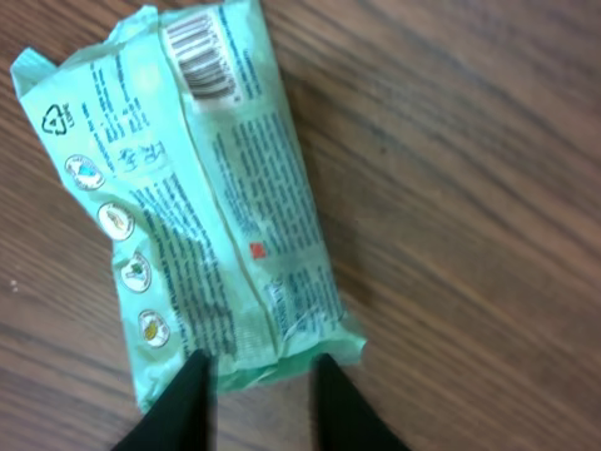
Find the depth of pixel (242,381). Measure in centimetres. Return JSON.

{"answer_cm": 13.2}

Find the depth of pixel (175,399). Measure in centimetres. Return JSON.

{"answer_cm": 6.8}

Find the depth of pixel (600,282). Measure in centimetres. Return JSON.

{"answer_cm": 14.6}

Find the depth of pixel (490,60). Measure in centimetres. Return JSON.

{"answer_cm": 13.1}

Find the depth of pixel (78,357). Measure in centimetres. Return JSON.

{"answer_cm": 16.5}

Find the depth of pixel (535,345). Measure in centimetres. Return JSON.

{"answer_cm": 15.3}

